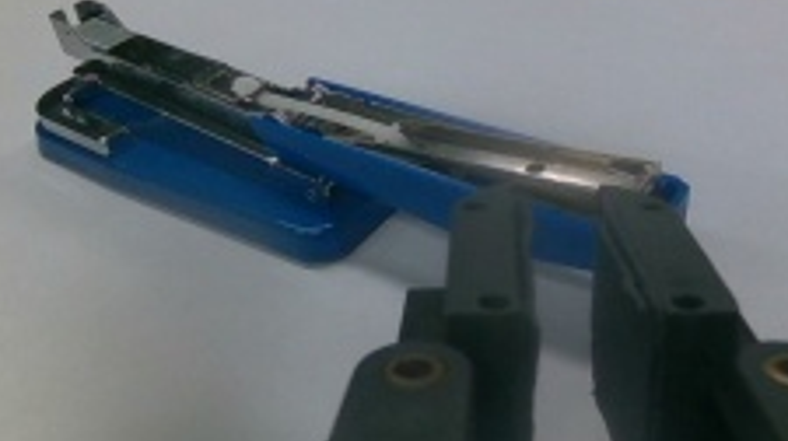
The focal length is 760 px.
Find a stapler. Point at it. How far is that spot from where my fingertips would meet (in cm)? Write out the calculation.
Where the fingertips would meet: at (549, 246), depth: about 11.2 cm
Stapler: at (285, 162), depth: about 20.5 cm
Ahead = object depth - fingertip depth = 20.5 - 11.2 = 9.3 cm
Right of the fingertips: about -6.4 cm
Down from the fingertips: about -1.7 cm
Distance = sqrt(ahead^2 + right^2 + down^2) = sqrt(9.3^2 + (-6.4)^2 + (-1.7)^2) = 11.4 cm
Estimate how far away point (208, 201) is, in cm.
21.2
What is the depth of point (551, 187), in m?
0.16
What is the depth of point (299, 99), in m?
0.21
